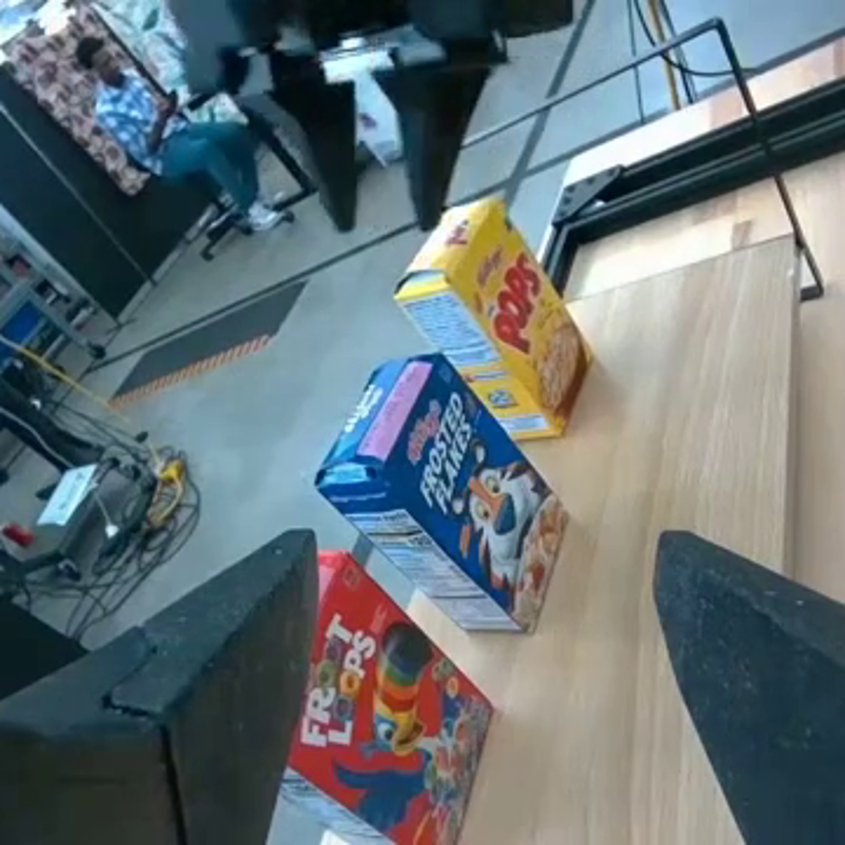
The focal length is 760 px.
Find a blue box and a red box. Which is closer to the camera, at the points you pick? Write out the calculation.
Blue box: pixel (430, 482), depth ~ 31.9 cm
Red box: pixel (395, 719), depth ~ 28.7 cm
Comparison: 28.7 < 31.9
Closer to the camera: red box
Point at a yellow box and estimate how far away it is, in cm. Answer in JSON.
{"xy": [477, 296], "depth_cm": 39.5}
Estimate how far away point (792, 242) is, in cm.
43.7
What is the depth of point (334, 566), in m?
0.273
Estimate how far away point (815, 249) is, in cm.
49.2
